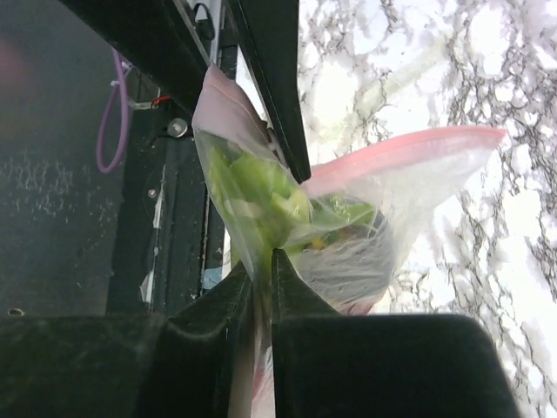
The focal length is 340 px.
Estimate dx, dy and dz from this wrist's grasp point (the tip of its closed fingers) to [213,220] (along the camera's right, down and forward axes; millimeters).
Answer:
(-84, -6, 309)

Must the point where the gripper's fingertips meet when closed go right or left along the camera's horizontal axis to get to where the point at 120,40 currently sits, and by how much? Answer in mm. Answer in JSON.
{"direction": "left", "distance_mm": 28}

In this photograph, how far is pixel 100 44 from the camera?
1.838ft

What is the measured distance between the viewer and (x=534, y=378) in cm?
35.0

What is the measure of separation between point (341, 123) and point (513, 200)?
22.8 centimetres

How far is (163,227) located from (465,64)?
0.46m

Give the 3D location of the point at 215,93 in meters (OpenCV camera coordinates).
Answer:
(-0.017, -0.031, 0.090)

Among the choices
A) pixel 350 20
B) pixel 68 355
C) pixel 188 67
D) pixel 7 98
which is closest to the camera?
pixel 68 355

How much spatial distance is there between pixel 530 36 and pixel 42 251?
73.0 cm

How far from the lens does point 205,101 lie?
89mm

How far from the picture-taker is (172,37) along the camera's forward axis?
7.6 cm

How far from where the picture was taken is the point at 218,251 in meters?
0.45

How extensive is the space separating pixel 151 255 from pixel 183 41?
413mm

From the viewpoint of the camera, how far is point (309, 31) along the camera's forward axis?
0.51 meters

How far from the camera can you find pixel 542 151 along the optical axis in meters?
0.41

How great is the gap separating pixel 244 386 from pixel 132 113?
52.1 centimetres

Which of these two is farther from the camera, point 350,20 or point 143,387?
point 350,20

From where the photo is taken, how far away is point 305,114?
47.1cm

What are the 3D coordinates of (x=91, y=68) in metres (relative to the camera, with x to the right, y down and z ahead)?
(-0.308, -0.232, 0.550)

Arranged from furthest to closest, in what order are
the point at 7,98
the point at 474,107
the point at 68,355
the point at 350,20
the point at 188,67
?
the point at 7,98, the point at 350,20, the point at 474,107, the point at 188,67, the point at 68,355

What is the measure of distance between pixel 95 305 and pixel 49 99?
1.143 feet

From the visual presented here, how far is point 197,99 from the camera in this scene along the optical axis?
3.63 inches

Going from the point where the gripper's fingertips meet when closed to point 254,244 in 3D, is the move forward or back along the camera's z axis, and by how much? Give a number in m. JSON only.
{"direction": "back", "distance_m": 0.030}

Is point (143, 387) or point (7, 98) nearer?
point (143, 387)

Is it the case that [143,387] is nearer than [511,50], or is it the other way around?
[143,387]

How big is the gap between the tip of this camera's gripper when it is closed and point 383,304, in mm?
286

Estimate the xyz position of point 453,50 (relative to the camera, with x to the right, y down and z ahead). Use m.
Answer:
(0.236, -0.218, 0.461)
